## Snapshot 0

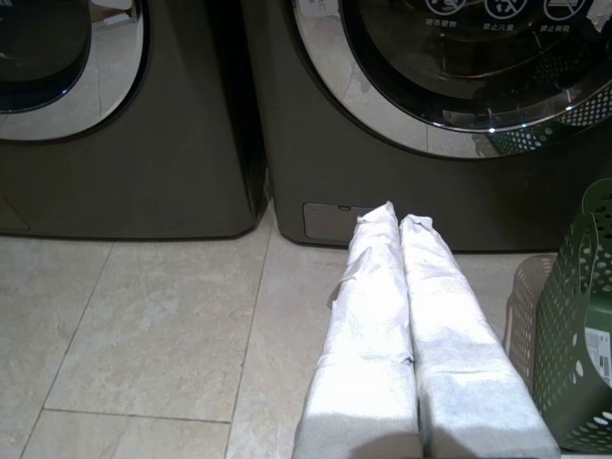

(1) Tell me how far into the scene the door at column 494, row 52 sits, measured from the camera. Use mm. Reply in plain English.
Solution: Somewhere near 669 mm.
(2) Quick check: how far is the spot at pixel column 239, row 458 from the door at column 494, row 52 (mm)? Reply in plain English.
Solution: Around 770 mm, point to point.
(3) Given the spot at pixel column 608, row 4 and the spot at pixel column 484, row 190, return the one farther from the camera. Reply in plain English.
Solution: The spot at pixel column 484, row 190, I'd say.
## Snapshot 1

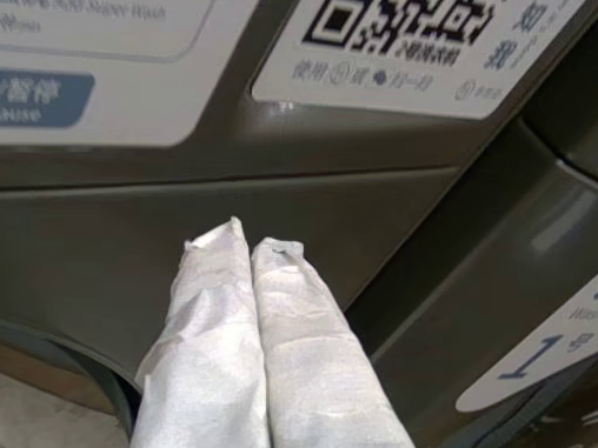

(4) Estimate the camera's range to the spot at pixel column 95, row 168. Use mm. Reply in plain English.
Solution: 168 mm, roughly.
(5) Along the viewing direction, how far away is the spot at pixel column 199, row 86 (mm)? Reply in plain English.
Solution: Its depth is about 166 mm.
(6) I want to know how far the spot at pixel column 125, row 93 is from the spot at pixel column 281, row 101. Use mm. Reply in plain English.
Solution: That's roughly 50 mm.
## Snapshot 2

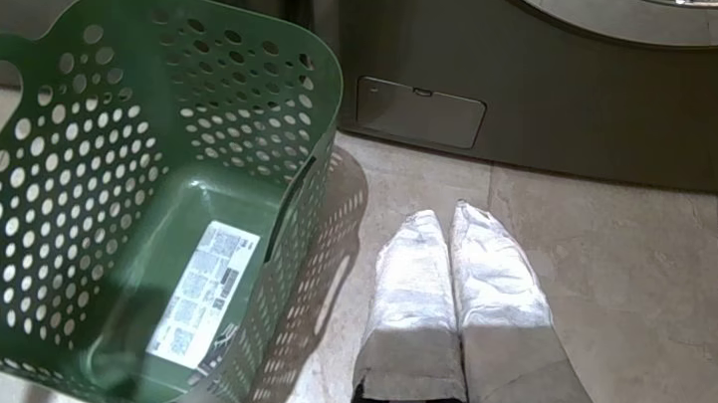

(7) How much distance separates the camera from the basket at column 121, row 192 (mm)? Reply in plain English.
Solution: 802 mm, roughly.
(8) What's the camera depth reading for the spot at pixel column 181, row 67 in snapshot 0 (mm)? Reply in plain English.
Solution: Looks like 746 mm.
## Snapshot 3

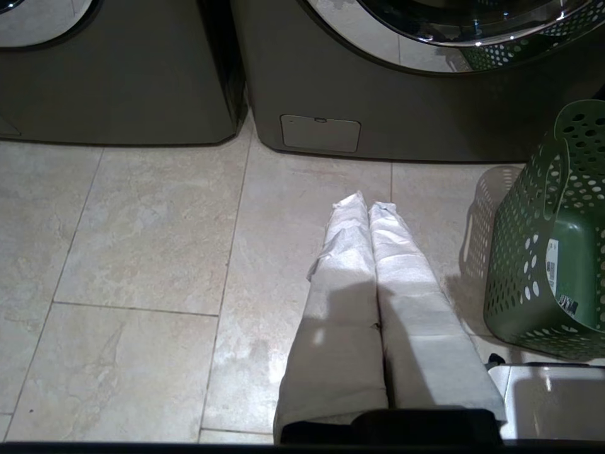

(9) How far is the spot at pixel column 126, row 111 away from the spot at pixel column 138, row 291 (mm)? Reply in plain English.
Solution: Around 378 mm, point to point.
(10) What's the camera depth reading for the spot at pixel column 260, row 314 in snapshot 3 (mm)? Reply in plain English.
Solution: Maybe 847 mm.
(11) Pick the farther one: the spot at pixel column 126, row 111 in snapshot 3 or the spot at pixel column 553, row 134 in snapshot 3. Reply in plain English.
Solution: The spot at pixel column 126, row 111 in snapshot 3 lies farther out.
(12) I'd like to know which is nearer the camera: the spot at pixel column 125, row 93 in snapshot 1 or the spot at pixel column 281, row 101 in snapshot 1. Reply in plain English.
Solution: It's the spot at pixel column 125, row 93 in snapshot 1.
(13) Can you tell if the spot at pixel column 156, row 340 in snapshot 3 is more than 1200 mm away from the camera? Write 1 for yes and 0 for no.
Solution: 0
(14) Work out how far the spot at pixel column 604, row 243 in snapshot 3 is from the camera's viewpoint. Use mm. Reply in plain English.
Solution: Around 812 mm.
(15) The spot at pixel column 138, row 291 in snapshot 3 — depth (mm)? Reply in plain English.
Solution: That's 877 mm.
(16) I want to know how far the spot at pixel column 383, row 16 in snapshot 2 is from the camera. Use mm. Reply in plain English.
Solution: Depth: 721 mm.
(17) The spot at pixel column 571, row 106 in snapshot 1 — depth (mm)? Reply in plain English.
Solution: Somewhere near 322 mm.
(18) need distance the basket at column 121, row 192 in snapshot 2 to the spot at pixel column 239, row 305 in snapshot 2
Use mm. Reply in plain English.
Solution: roughly 199 mm
